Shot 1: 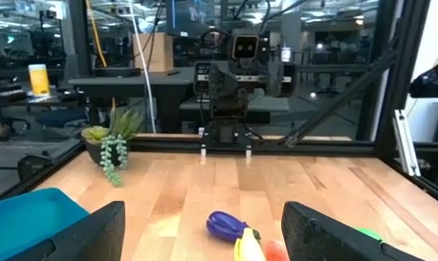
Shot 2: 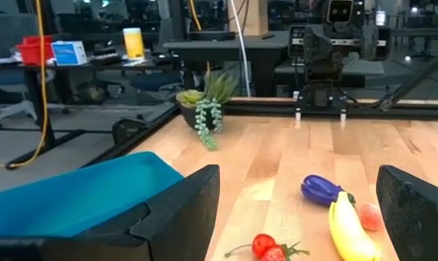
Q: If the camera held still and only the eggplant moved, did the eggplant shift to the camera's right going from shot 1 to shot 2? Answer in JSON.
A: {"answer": "yes"}
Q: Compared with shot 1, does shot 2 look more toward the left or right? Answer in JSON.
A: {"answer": "left"}
